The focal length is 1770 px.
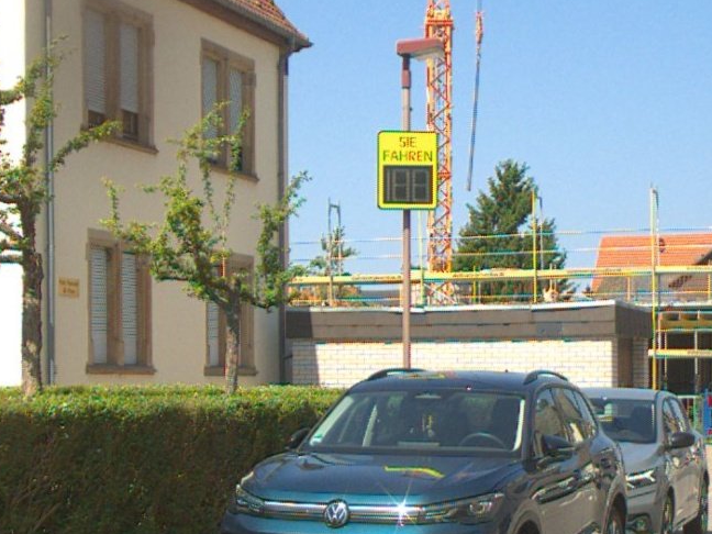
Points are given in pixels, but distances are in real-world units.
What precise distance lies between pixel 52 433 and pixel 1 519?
0.59 m

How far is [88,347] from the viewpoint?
2673 centimetres

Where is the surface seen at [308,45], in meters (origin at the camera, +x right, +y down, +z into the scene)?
(-0.91, -4.06, 34.76)

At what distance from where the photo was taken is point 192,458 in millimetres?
13161

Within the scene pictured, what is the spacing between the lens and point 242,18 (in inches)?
1263

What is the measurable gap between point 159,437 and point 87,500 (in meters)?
1.01

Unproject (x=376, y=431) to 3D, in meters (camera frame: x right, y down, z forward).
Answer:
(0.15, 1.13, 12.72)

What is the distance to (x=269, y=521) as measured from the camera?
1033cm

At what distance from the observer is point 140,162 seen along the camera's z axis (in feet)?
93.8

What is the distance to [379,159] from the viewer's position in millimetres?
18072

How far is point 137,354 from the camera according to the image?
94.0 ft

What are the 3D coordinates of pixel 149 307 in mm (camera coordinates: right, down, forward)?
(-3309, 628, 28742)

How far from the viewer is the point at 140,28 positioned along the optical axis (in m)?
29.0

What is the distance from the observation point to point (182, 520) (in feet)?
42.8

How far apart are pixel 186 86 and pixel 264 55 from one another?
3.60 meters

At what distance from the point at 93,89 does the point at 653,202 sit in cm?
2078
